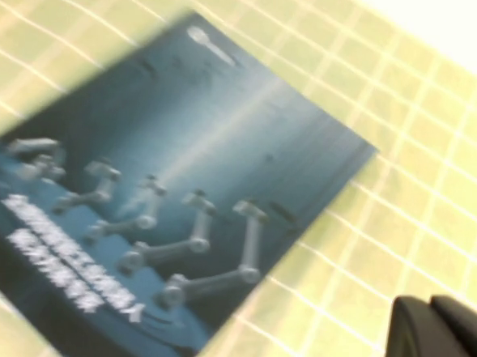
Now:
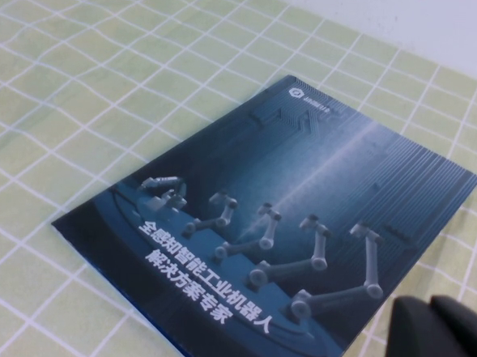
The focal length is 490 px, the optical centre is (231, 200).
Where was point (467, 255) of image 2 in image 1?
[347, 235]
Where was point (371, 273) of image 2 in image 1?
[249, 255]
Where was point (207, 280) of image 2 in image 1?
[76, 264]
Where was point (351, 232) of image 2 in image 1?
[235, 210]
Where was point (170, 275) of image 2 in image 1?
[34, 258]
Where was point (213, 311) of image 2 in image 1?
[78, 299]
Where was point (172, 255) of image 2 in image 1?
[38, 235]
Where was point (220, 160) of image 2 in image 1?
[105, 119]
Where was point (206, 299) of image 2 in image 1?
[71, 286]
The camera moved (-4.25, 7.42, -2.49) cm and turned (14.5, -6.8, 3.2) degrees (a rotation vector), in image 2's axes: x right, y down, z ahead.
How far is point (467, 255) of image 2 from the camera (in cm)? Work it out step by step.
Same point in image 1: (347, 235)
Lens distortion: small
Without the rotation = (347, 235) rotated by (-14.5, 6.8, -3.2) degrees = (424, 360)
Shift in y = 360 - 255 = 105 px
Pixels from centre = 360 - 200 = 160 px
Depth = (focal length * move down - pixels from centre * move ahead) / shift = (490 * 7.42 - 160 * (-2.49)) / 105 = (3635.8 - (-398.4)) / 105 = 4034.2 / 105 = 38.4 cm
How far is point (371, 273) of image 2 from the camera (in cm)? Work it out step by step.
Same point in image 1: (249, 255)
Lens distortion: small
Without the rotation = (249, 255) rotated by (-14.5, 6.8, -3.2) degrees = (318, 386)
Shift in y = 386 - 273 = 113 px
Pixels from centre = 386 - 200 = 186 px
Depth = (focal length * move down - pixels from centre * move ahead) / shift = (490 * 7.42 - 186 * (-2.49)) / 113 = (3635.8 - (-463.14)) / 113 = 4098.94 / 113 = 36.3 cm
